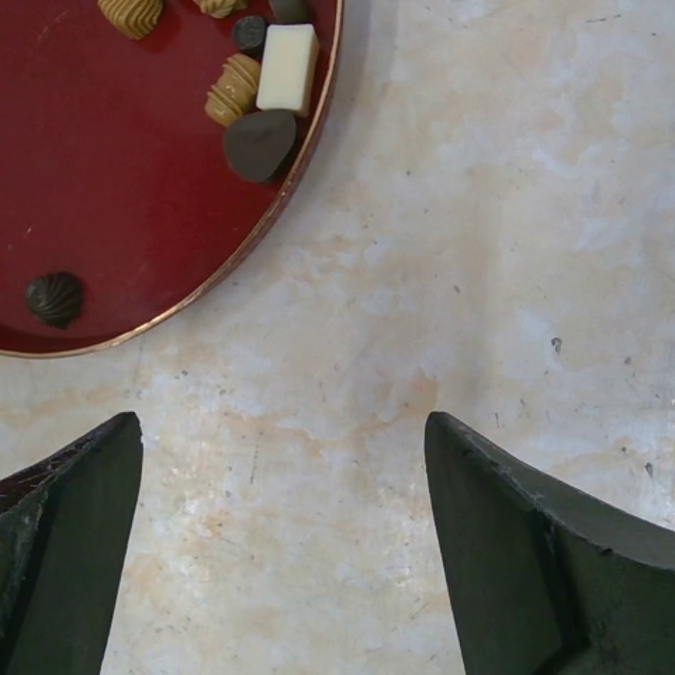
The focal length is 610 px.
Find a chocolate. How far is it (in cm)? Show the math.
Location: (56, 288)
Edge pixels: (27, 300), (82, 300)
Apparent span = 82 - 27 = 55 px
Real span ≈ 2.6 cm
Distance from the camera = focal length * real span / apparent span = 610 * 2.6 / 55 = 28.8 cm
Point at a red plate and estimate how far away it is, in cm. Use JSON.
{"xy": [86, 189], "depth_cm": 31.4}
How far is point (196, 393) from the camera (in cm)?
29.1
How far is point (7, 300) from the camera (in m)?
0.33
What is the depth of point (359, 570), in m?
0.26
